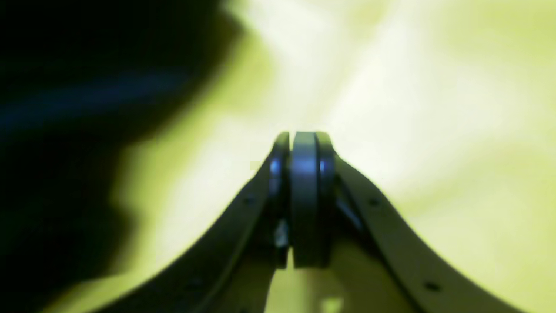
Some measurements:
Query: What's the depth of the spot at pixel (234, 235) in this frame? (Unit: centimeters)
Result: 7.3
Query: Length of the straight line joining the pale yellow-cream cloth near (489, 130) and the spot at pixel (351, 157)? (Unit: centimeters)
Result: 6.6
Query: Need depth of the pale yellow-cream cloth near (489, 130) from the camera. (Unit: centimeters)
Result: 14.1
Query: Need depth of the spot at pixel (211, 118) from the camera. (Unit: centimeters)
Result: 14.7
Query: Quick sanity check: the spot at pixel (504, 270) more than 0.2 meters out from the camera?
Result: no
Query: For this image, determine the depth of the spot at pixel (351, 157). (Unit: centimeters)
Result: 14.3
